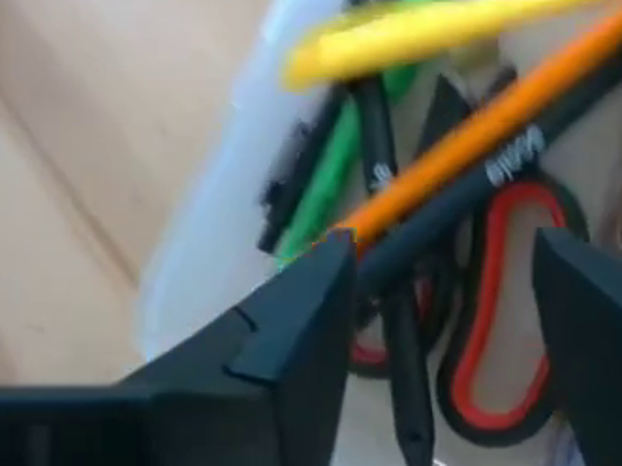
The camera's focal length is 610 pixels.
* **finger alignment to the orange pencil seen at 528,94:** Right: 0.02 metres; up: 0.02 metres
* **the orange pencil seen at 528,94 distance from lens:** 0.16 metres
